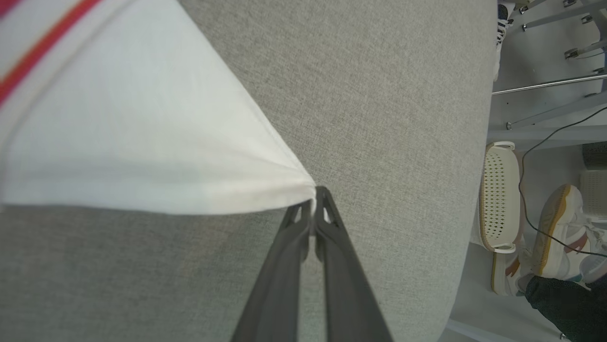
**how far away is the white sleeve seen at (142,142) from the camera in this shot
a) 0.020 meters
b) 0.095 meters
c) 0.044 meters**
b

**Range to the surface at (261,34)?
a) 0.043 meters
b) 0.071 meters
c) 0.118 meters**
c

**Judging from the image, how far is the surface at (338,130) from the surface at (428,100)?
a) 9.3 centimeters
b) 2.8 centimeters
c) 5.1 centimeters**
a

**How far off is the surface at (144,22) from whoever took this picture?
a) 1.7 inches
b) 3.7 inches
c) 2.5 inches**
b

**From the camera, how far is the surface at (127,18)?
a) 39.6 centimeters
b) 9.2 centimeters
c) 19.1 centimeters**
b

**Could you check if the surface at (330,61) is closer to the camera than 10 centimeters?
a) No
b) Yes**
a

